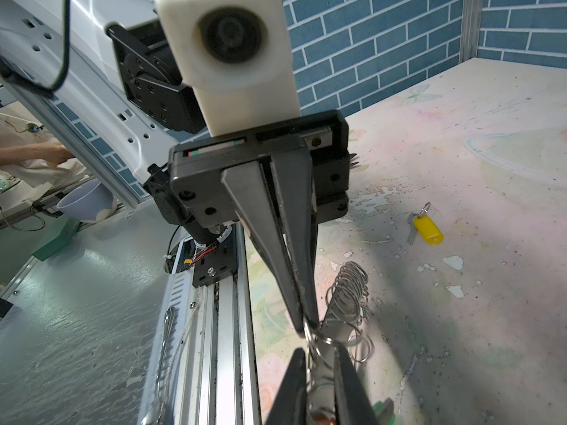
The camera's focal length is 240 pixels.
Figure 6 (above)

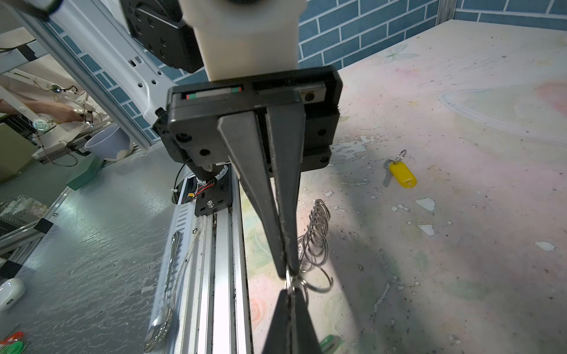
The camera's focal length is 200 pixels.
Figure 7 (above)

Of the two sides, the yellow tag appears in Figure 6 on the right.
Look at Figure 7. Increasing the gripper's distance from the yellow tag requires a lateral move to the left.
